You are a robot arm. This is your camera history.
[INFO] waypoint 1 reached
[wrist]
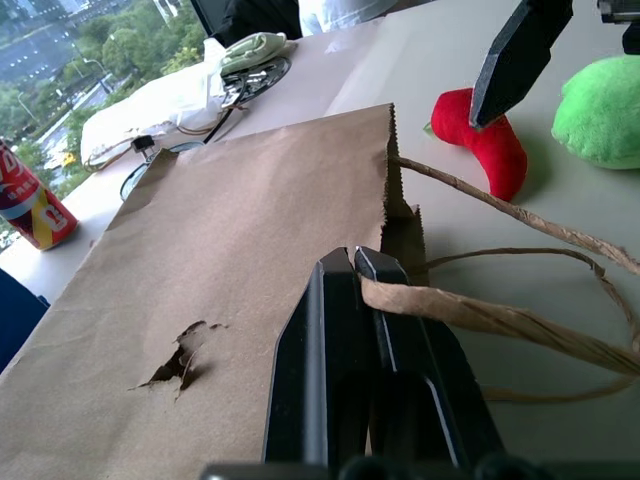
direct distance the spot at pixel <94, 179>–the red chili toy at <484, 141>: 0.597 m.
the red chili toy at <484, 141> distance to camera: 0.261 m.
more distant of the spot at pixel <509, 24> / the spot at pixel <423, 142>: The spot at pixel <423, 142>.
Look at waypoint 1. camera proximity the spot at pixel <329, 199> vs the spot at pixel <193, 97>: The spot at pixel <329, 199>.
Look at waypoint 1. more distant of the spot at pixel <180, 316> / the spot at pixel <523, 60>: The spot at pixel <523, 60>.
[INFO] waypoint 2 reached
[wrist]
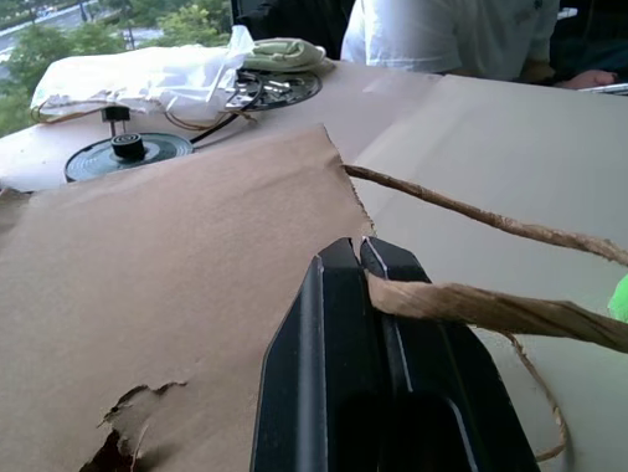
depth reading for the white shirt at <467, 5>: 0.837 m.
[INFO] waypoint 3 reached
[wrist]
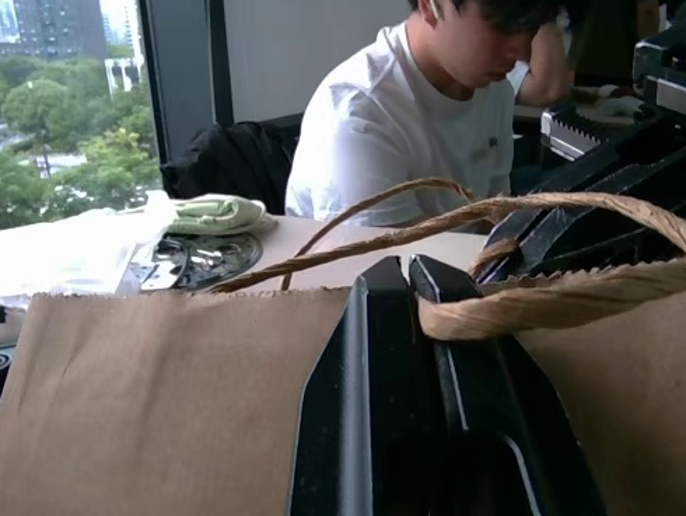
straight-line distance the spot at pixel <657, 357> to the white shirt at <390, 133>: 0.748 m.
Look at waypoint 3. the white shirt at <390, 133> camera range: 0.804 m.
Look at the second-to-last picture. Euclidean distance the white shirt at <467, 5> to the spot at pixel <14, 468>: 0.920 m.
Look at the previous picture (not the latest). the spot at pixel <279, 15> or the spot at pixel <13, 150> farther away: The spot at pixel <279, 15>.
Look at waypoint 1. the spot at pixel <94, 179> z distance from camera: 0.625 m.
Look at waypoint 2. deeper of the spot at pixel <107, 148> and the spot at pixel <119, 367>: The spot at pixel <107, 148>.
